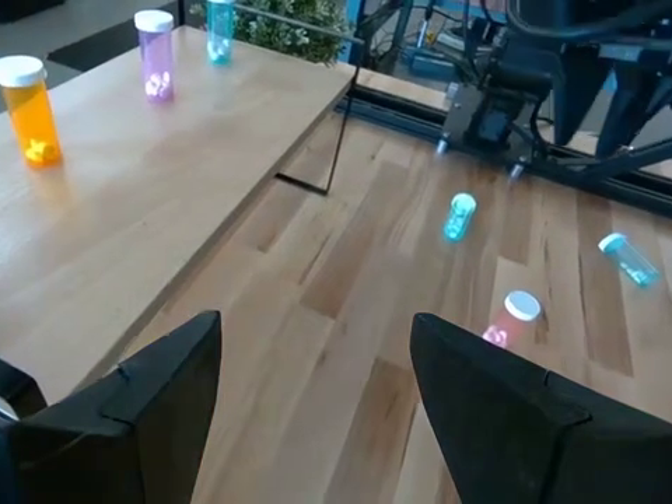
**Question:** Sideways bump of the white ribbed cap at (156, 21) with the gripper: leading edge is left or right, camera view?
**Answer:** left

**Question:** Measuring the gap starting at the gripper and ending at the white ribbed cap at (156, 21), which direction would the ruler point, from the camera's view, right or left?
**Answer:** left

